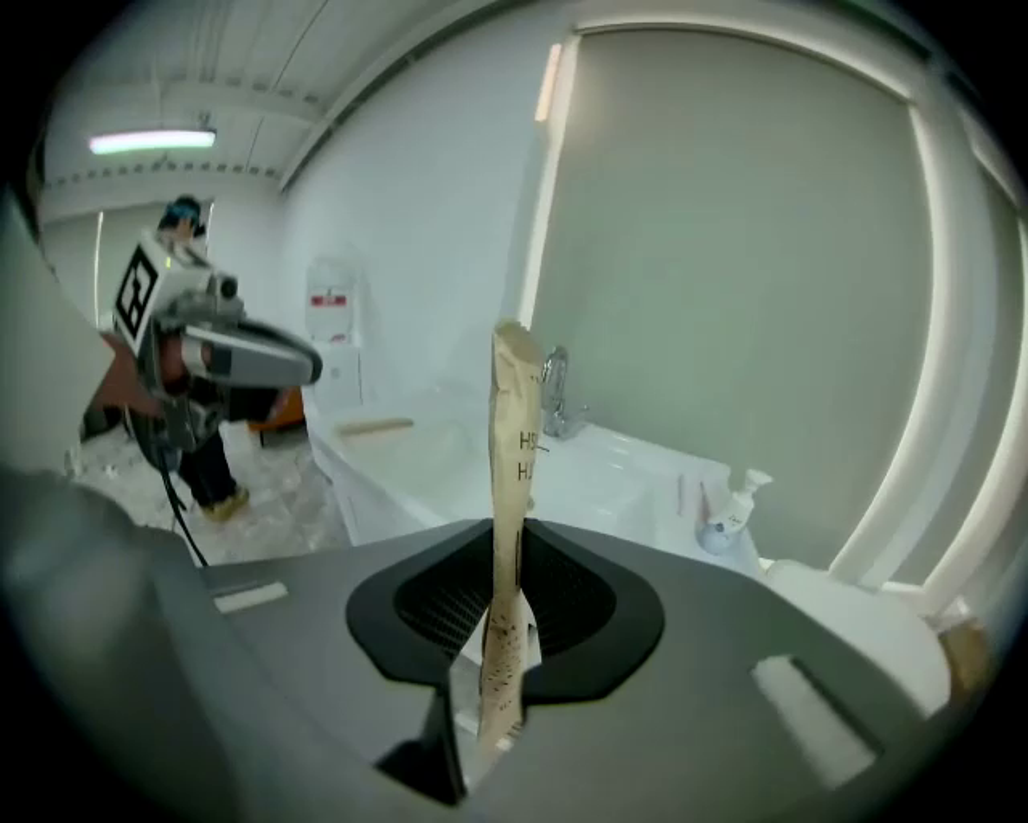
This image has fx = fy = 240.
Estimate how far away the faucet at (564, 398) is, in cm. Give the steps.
Physical size ~ 22.8 cm
Endpoints: (564, 348), (564, 438)
Apparent size = 438 - 348 = 90 px
Distance = focal length * physical size / apparent size = 240 * 22.8 / 90 = 60.8 cm
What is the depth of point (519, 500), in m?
0.097
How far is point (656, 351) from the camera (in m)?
0.675
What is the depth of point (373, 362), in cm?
119.3
